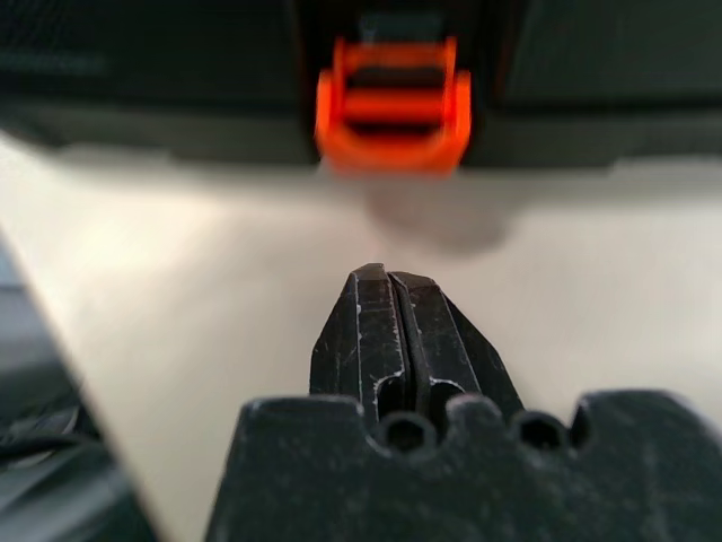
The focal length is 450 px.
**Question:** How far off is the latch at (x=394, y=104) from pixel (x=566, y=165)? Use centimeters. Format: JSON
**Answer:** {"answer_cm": 5.2}

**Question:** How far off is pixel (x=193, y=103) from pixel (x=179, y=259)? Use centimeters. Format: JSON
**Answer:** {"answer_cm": 4.1}

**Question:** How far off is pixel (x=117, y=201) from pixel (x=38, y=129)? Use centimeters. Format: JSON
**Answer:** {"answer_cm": 2.5}

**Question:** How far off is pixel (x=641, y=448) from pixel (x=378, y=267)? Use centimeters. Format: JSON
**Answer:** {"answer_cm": 5.8}

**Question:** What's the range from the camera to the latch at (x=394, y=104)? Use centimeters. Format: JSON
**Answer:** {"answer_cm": 8.2}

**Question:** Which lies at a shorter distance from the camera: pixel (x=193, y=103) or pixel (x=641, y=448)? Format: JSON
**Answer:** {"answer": "pixel (x=641, y=448)"}

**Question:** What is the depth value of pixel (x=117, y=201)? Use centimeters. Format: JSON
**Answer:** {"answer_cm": 11.9}

